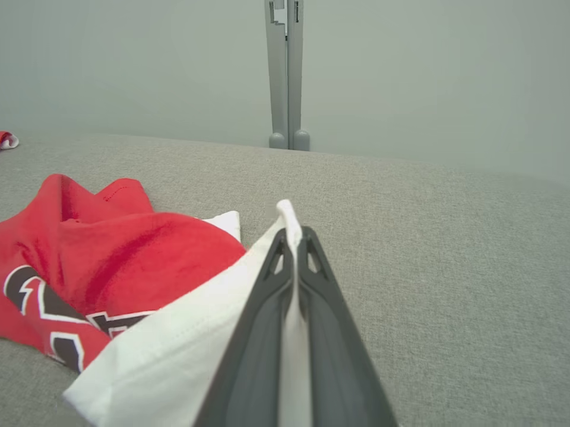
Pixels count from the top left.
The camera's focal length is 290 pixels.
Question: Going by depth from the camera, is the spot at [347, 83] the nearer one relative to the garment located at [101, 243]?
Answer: no

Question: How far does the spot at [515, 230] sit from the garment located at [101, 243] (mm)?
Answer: 343mm

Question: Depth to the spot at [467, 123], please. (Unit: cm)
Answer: 62.1cm

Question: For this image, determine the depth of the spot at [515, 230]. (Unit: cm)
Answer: 27.1cm

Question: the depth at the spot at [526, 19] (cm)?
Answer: 48.3cm

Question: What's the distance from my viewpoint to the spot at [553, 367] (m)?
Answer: 0.179m

